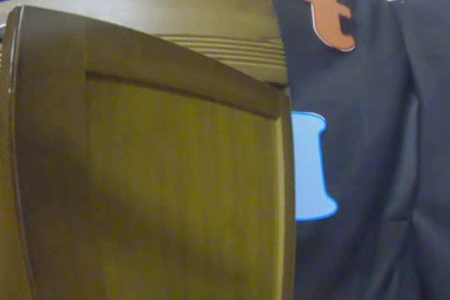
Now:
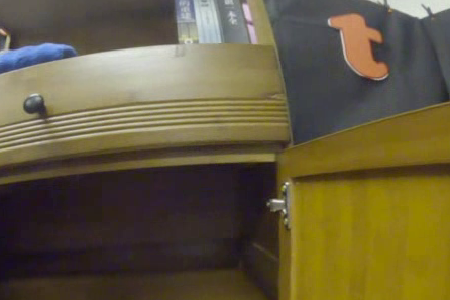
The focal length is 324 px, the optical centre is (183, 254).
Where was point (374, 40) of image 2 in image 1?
[344, 16]
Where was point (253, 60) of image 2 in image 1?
[247, 6]
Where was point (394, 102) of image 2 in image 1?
[358, 73]
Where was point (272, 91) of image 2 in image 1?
[270, 35]
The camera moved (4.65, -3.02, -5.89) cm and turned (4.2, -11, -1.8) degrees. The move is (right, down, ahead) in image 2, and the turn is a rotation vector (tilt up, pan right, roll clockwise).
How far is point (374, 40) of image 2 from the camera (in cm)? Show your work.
In image 1: (344, 16)
Lens distortion: too large to triangulate
Estimated depth: about 64.9 cm
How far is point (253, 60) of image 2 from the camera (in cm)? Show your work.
In image 1: (247, 6)
Lens distortion: too large to triangulate
Estimated depth: about 31.0 cm
